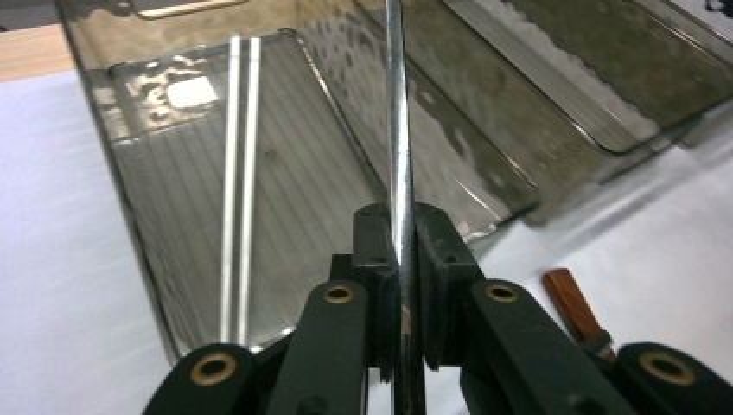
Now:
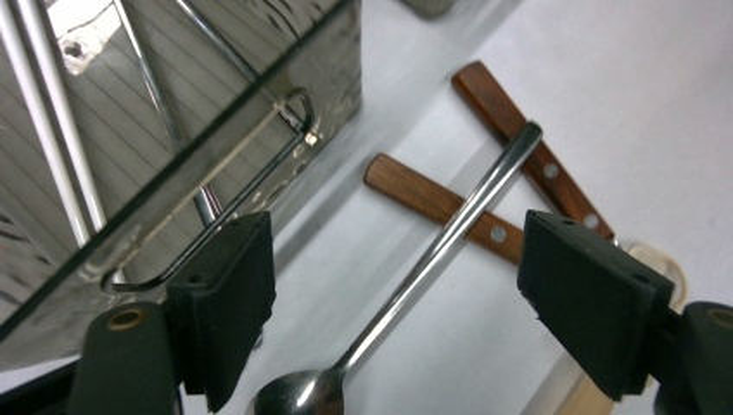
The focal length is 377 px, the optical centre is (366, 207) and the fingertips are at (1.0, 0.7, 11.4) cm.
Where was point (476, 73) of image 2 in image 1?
[563, 277]
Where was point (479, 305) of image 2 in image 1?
out of view
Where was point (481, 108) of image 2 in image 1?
[564, 304]
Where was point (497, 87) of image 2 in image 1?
[579, 294]
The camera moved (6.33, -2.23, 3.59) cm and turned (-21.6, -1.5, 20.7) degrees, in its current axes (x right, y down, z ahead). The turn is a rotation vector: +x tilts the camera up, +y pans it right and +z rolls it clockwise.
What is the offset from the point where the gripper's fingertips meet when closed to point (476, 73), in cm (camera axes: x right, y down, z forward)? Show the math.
In image 1: (563, 277)
Lens distortion: small
Corrected for the turn = (563, 277) rotated by (21.6, 1.5, -20.7) degrees = (570, 55)
Disparity in x = 570 - 476 = 94 px
Pixels from centre = 570 - 366 = 204 px
Depth = (focal length * move right - pixels from centre * move ahead) / disparity = (377 * 6.33 - 204 * 3.59) / 94 = (2386.41 - 732.36) / 94 = 1654.05 / 94 = 17.6 cm
Right of the camera = (x - centre x) * depth / focal length = (476 - 366) * 17.6 / 377 = 5.1 cm
Down from the camera = (y - centre y) * depth / focal length = (73 - 207) * 17.6 / 377 = -6.3 cm
From the fingertips = (right, down, depth) - fingertips = (5.1, -6.3, 17.6) - (1.0, 0.7, 11.4) = (4.1, -7.0, 6.2) cm
Between the fingers? no
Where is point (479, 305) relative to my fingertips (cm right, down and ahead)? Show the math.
In image 1: out of view, so can't triangulate
Depth by eye ~ 15.9 cm
Right of the camera = (x - centre x) * depth / focal length = (479 - 366) * 15.9 / 377 = 4.8 cm
Down from the camera = (y - centre y) * depth / focal length = (305 - 207) * 15.9 / 377 = 4.1 cm
From the fingertips = (right, down, depth) - fingertips = (4.8, 4.1, 15.9) - (1.0, 0.7, 11.4) = (3.8, 3.4, 4.5) cm
Between the fingers? no
